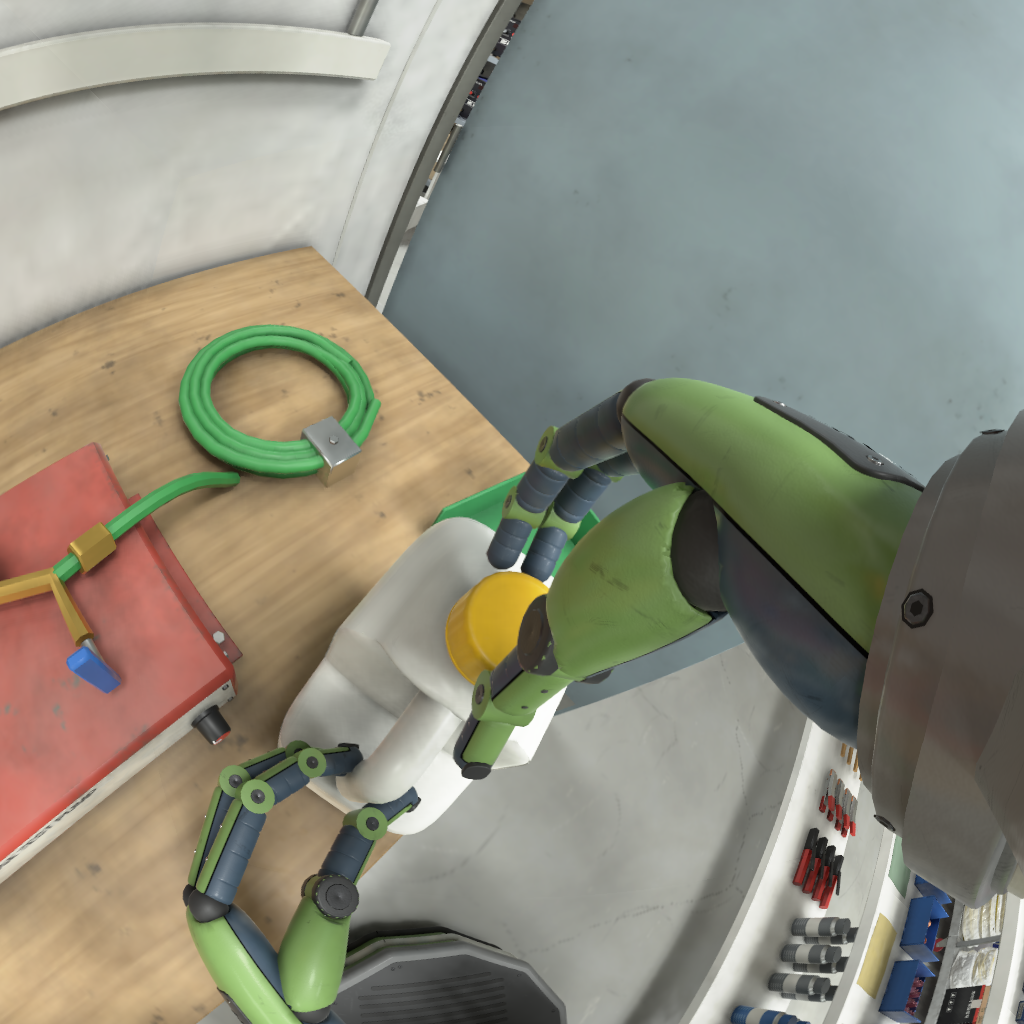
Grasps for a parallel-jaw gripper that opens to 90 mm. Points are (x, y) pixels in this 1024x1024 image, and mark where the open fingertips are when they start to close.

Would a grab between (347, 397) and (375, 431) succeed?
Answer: No

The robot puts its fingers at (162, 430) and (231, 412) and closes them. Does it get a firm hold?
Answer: Yes

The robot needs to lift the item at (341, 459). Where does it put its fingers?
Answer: [[336, 410], [384, 417]]

